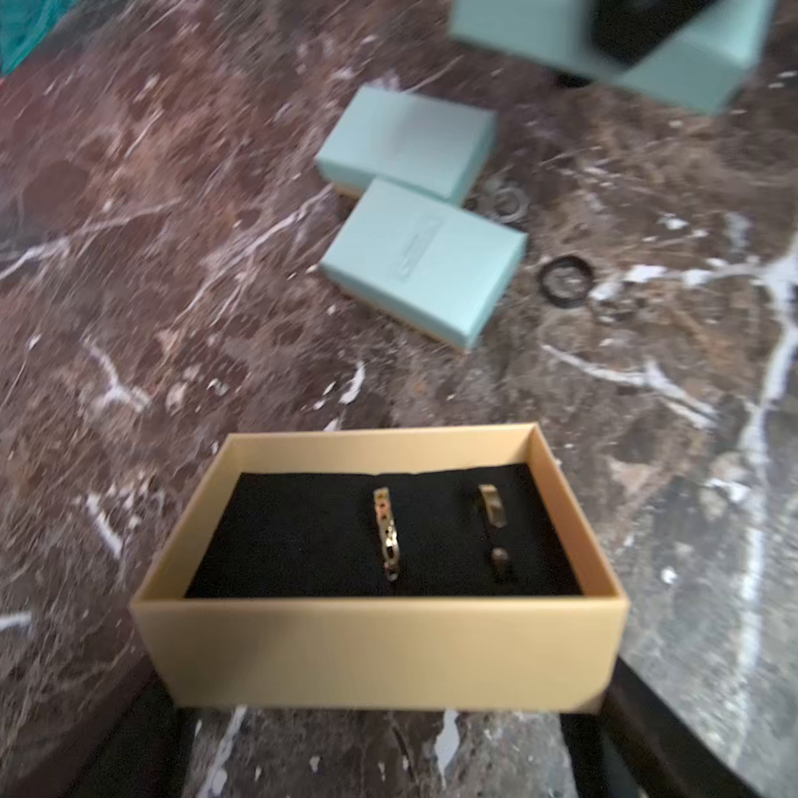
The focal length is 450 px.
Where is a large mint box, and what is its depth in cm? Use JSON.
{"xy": [415, 256], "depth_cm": 20.3}
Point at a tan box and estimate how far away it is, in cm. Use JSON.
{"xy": [216, 655], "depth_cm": 6.9}
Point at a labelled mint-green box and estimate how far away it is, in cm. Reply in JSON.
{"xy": [699, 64], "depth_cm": 11.7}
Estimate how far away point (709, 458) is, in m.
0.17
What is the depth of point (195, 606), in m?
0.07
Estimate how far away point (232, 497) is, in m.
0.10
